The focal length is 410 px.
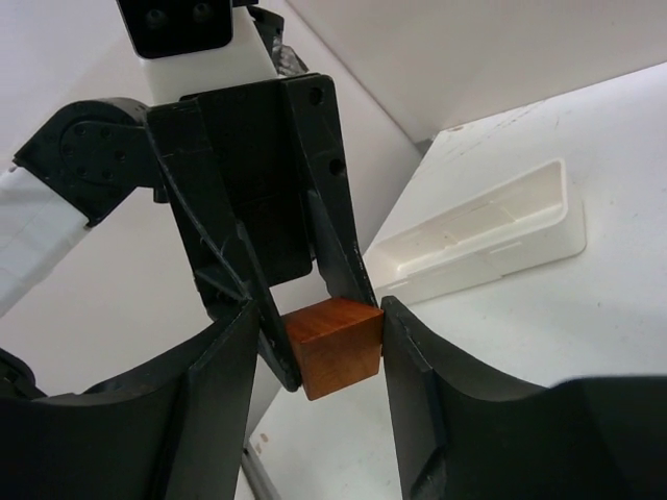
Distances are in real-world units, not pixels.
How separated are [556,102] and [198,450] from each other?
67.2cm

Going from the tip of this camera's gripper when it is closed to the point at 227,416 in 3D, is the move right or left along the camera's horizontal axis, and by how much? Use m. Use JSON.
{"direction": "left", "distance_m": 0.021}

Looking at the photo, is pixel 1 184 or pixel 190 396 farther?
pixel 1 184

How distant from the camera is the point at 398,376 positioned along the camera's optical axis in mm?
107

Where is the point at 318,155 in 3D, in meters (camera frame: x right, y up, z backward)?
(-0.007, 0.042, -0.178)

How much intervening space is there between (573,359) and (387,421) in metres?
0.222

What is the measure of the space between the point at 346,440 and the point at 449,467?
499 millimetres

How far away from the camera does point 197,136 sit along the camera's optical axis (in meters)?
0.163

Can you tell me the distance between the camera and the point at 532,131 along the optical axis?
0.599 meters

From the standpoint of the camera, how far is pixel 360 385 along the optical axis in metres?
0.561

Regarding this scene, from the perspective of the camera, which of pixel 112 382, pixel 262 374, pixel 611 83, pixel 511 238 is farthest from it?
pixel 262 374

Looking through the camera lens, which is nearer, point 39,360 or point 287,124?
point 287,124

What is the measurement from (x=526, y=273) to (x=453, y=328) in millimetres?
105

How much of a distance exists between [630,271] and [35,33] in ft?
2.642

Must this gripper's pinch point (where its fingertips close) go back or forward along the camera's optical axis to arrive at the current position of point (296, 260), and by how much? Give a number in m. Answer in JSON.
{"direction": "forward", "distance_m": 0.069}

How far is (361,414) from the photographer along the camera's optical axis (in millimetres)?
526

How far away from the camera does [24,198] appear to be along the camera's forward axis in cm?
23.9

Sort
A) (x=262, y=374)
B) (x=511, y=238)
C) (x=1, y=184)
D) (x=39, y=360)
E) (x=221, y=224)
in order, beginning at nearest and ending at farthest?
(x=221, y=224), (x=1, y=184), (x=511, y=238), (x=39, y=360), (x=262, y=374)

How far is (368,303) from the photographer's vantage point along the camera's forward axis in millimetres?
159

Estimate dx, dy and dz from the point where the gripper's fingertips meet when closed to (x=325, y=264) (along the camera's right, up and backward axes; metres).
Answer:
(0.000, 0.014, -0.050)

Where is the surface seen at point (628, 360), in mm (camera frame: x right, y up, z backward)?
(234, -86, -324)

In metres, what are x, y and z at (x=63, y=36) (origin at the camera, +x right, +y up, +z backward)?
(-0.405, 0.321, -0.605)

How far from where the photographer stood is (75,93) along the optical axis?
0.614m

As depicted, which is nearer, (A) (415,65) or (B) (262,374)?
(A) (415,65)

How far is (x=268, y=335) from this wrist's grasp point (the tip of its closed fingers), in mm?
22

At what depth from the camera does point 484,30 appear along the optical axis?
1.897 feet

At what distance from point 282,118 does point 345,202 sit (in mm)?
50
